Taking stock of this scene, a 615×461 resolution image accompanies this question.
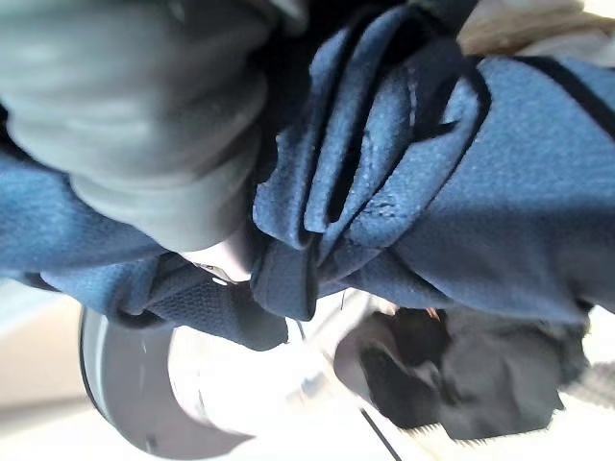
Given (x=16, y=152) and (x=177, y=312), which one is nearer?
(x=16, y=152)

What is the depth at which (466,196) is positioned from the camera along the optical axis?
82mm

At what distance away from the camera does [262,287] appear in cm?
8.8

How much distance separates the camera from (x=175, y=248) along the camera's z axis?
71 mm

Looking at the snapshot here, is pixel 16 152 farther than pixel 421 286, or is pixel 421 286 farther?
pixel 421 286

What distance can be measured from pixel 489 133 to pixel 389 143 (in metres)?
0.029

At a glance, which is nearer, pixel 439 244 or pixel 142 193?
pixel 142 193

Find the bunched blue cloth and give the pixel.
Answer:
(432, 191)

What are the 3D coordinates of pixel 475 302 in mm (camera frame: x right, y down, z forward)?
(55, 17, 93)

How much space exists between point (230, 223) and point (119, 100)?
33 mm

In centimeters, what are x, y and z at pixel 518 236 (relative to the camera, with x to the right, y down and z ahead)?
(6.1, -0.2, 8.3)

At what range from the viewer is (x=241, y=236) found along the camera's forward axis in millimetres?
77

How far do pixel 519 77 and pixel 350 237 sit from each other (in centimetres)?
5.5

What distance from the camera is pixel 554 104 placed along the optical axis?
73 mm

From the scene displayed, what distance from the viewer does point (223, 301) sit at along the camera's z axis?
0.358ft

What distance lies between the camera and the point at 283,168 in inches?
2.75

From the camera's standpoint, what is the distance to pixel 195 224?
0.219 ft
